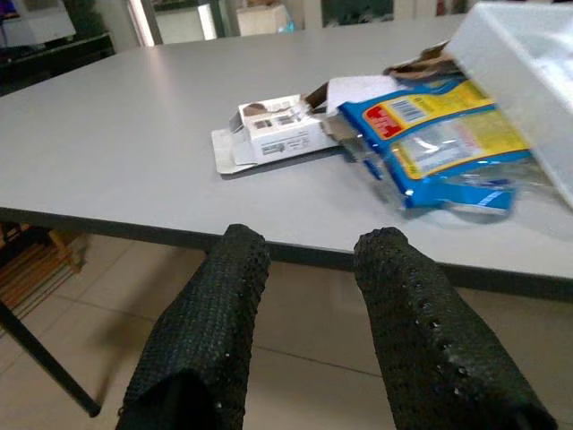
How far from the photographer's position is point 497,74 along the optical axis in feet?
0.75

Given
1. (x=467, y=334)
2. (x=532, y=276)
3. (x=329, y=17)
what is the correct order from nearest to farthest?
(x=467, y=334) → (x=532, y=276) → (x=329, y=17)

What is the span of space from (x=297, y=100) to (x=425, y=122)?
15.2cm

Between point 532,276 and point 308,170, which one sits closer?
point 532,276

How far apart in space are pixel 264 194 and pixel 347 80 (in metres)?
0.14

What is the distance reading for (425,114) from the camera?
0.24m

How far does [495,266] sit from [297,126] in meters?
0.17

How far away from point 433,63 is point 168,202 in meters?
0.24

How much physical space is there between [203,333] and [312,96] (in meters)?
0.31

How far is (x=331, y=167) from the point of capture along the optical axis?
0.28 metres

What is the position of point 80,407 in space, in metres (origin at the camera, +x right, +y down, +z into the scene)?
(-0.494, 0.465, 0.864)

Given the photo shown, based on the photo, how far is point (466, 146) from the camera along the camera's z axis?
8.67 inches

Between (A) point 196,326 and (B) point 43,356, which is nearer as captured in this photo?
(A) point 196,326

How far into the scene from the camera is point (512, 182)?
218mm

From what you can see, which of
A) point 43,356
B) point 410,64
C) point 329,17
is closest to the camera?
point 410,64

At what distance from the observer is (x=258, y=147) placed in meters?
0.28

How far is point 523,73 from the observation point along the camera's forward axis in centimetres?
21.3

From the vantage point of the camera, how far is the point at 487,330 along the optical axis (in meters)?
0.06

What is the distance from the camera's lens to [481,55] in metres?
0.24

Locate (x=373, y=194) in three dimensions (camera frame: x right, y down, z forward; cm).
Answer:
(5.7, -1.1, 24.1)

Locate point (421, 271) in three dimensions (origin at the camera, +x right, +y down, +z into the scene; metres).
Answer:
(0.027, 0.012, 0.074)

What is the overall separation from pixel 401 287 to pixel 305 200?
0.18m

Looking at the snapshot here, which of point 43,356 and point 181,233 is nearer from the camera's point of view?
point 181,233
